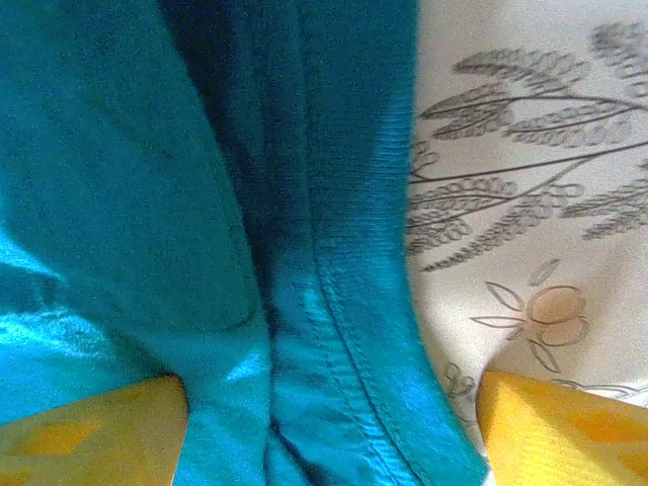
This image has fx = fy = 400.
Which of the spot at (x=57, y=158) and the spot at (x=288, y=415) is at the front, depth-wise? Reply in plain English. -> The spot at (x=57, y=158) is closer to the camera.
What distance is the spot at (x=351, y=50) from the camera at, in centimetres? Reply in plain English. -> 5.6 centimeters, roughly.
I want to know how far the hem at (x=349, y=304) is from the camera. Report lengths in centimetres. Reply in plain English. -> Estimated at 7.8 centimeters.
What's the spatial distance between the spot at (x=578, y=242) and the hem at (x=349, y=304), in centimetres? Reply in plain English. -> ~4.4 centimeters
